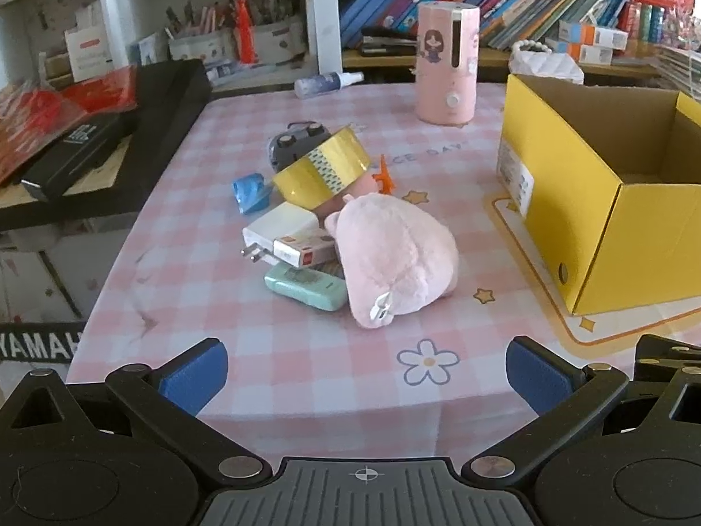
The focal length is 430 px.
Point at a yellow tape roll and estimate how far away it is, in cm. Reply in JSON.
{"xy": [339, 160], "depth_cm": 36.2}
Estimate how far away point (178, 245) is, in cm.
37.9
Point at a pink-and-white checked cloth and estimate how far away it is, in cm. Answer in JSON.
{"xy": [316, 384], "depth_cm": 26.4}
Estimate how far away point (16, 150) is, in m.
0.496
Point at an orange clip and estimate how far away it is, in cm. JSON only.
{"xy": [384, 173], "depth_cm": 39.4}
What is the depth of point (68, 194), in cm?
45.0
